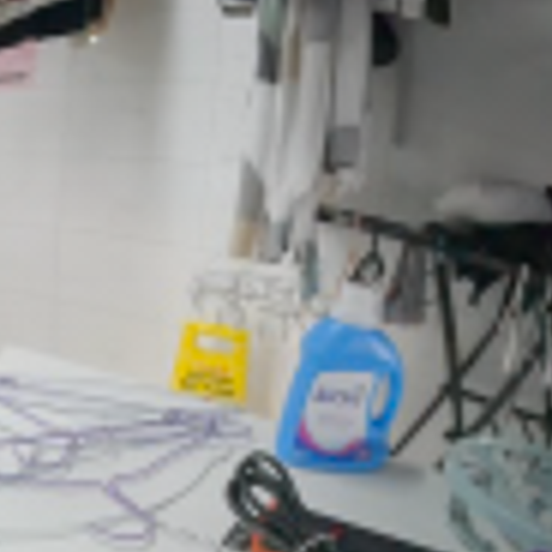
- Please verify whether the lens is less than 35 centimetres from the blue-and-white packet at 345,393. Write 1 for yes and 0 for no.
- 0
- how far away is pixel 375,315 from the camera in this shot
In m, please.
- About 0.638 metres
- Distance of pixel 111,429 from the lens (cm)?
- About 62.7 centimetres
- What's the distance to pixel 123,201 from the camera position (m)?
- About 1.898 metres
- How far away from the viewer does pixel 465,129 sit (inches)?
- About 63.2 inches
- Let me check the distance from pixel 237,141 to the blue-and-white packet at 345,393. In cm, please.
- About 132.0 centimetres
